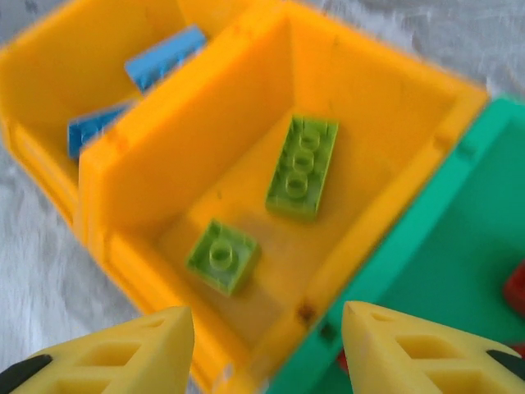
(1) Estimate how much forward motion is left before the fingertips draw level with the blue brick located at column 150, row 67. (in cm) Round it. Reply in plain English.
Solution: 18 centimeters more.
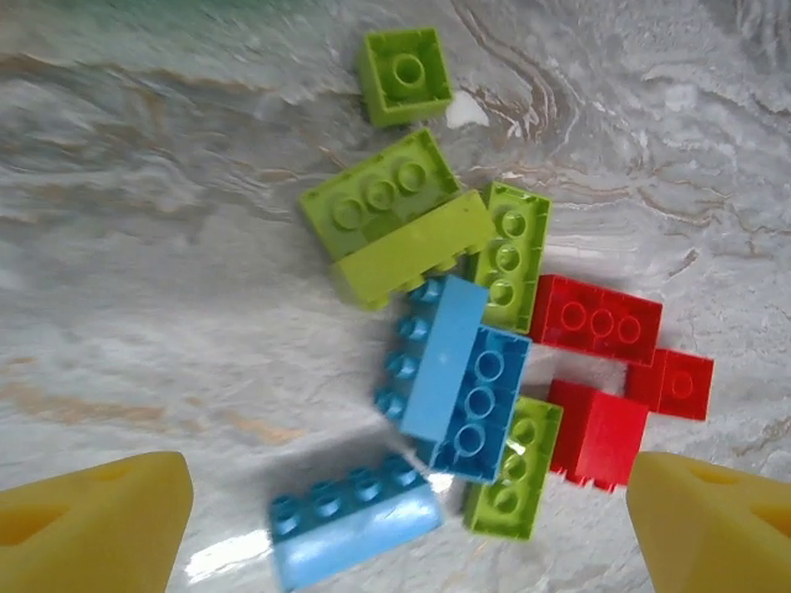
(2) Estimate how much forward motion is left before the fingertips draw level with the blue brick located at column 350, row 519. (in cm) Round it. Reply in plain English.
Solution: 6 centimeters more.
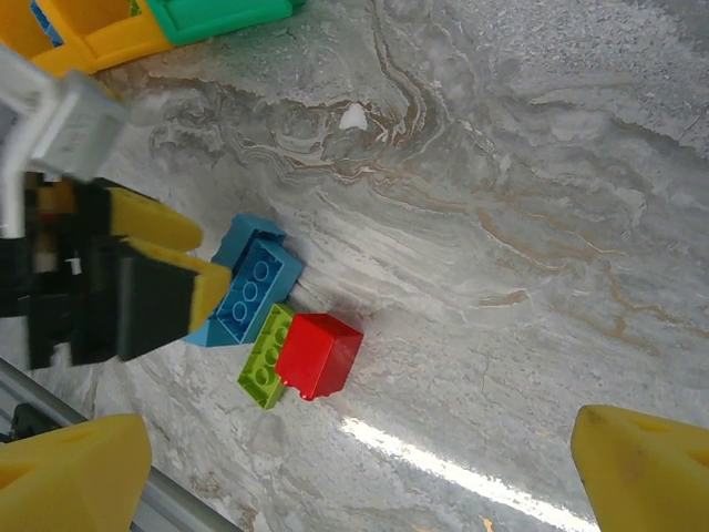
(3) Estimate how much forward motion is left before the fingertips draw level with the blue brick located at column 267, row 276. (in cm) Round it. Reply in plain English.
Solution: 18 centimeters more.
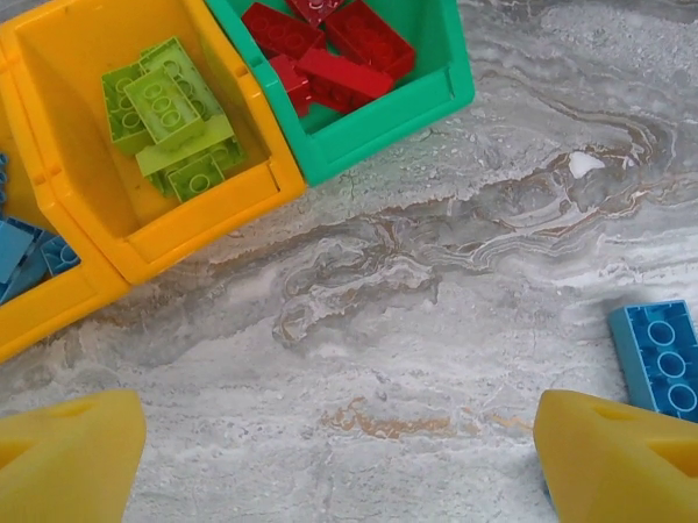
(4) Estimate how much forward motion is left before the fingertips draw level with the blue brick located at column 61, row 258. (in cm) Round it. Reply in plain English.
Solution: 18 centimeters more.
